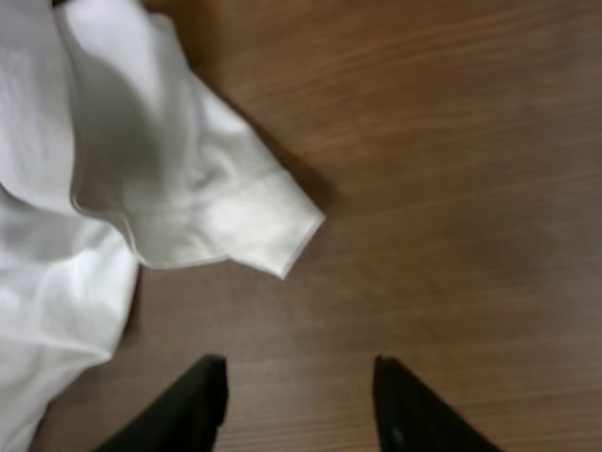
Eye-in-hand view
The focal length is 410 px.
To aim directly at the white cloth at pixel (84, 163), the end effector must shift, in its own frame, up.
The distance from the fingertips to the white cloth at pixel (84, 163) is 10 centimeters.
